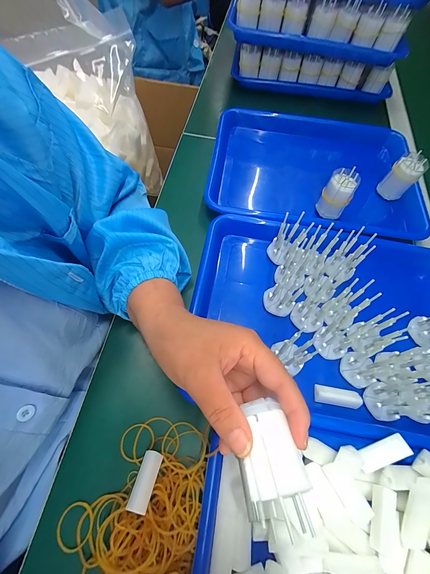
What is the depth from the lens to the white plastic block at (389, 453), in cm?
23.9
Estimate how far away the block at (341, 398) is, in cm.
28.5
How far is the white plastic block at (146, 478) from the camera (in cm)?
24.5
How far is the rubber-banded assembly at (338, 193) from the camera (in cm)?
38.3
